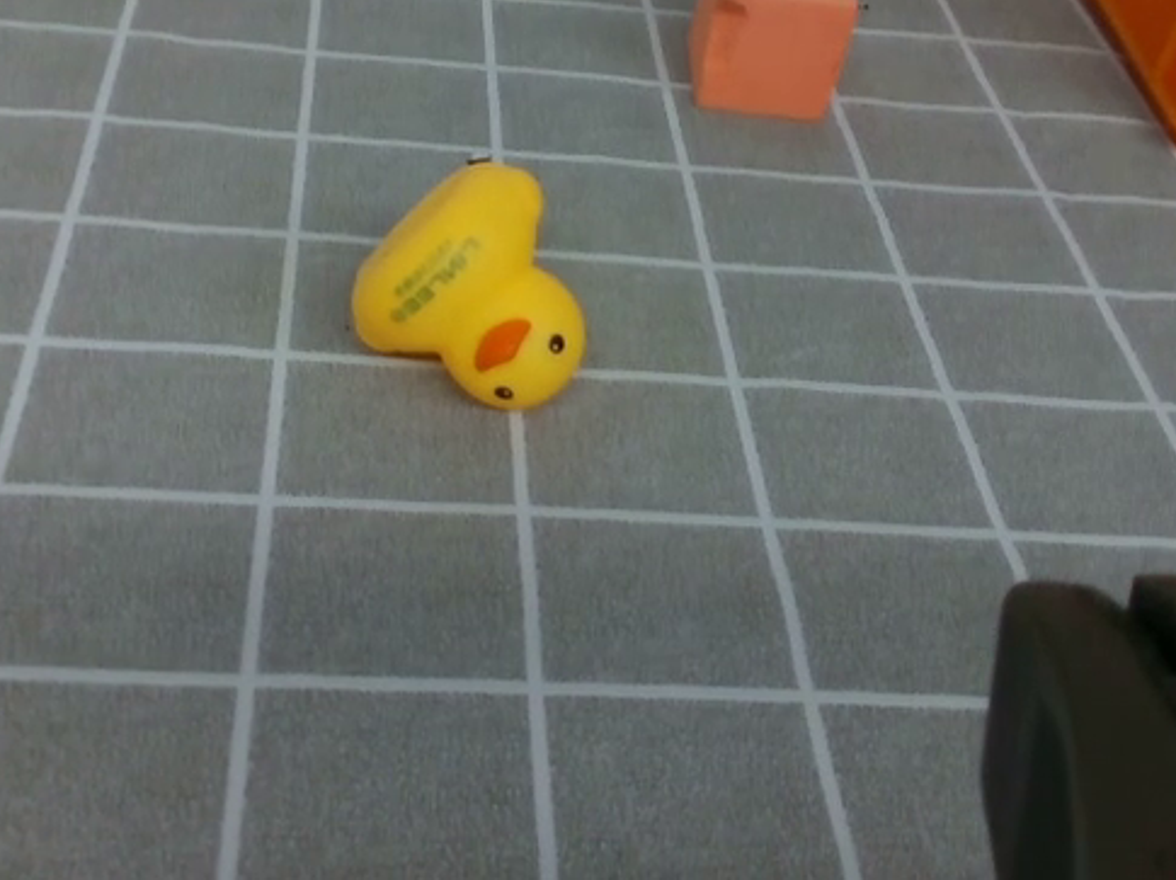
Tell me if the yellow duck near (454, 287) is wider than 8.3 centimeters.
nope
How much distance separates the camera from the yellow duck near (454, 287)? Report lengths in cm.
29.5 centimeters
